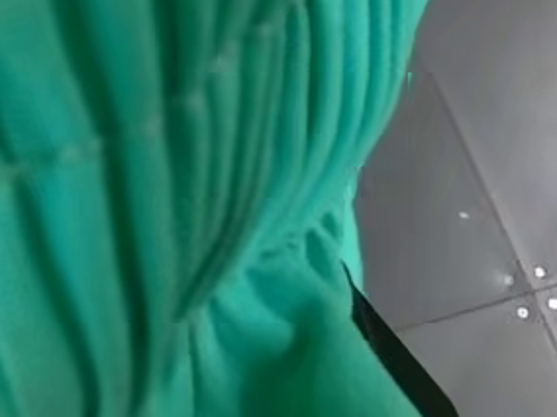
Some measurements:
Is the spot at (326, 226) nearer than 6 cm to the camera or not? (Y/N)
N
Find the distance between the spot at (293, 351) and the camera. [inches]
Roughly 3.0 in from the viewpoint.
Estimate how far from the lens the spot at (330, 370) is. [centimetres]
I'd say 7.5 cm.
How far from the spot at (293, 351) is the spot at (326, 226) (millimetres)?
roughly 14 mm
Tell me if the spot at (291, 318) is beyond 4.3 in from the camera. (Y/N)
N
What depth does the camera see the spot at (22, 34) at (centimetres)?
It's 5.1 cm away.
